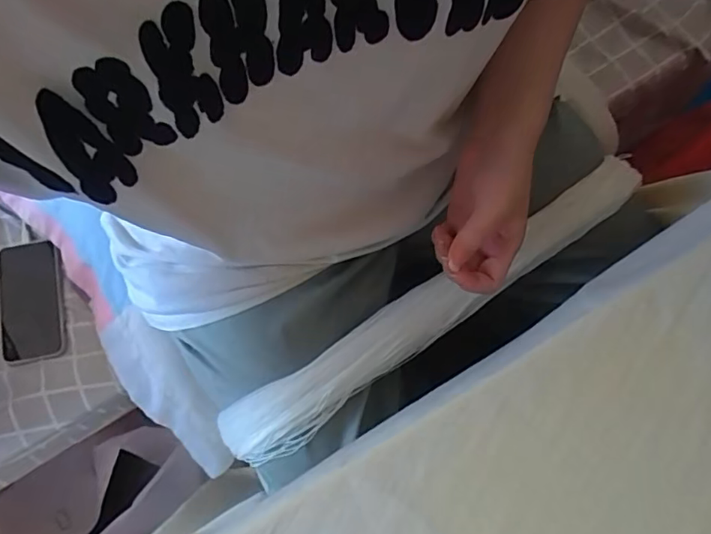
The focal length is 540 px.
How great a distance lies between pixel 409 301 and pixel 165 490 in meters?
0.517

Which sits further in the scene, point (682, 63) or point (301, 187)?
point (682, 63)

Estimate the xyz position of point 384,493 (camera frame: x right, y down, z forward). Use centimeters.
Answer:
(1.5, 12.1, 28.7)

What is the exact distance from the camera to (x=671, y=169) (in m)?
0.585

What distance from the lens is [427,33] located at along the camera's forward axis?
32.5 centimetres

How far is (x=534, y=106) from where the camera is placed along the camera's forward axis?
42.4cm

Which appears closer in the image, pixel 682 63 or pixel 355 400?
pixel 355 400

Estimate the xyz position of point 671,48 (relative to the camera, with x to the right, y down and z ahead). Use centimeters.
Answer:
(42.1, -29.1, 71.5)

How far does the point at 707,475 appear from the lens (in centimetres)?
29.2

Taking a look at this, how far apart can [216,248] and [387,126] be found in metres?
0.165

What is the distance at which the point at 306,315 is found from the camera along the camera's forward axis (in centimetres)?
50.2

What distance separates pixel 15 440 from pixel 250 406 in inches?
13.13

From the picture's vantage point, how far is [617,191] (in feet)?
1.749

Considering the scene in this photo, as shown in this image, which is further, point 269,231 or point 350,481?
point 269,231

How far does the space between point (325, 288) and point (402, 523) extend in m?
0.258

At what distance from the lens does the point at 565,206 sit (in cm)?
54.3

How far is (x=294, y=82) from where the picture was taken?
320 mm

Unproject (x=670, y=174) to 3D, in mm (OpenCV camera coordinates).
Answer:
(340, -100, 580)

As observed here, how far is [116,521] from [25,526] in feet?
0.562

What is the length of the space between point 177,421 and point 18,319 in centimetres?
24.5

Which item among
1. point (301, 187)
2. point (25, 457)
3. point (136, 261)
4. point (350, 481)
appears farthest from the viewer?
point (25, 457)

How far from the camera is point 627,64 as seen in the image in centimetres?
71.7

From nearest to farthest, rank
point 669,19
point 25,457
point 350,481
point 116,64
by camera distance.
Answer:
1. point 116,64
2. point 350,481
3. point 25,457
4. point 669,19
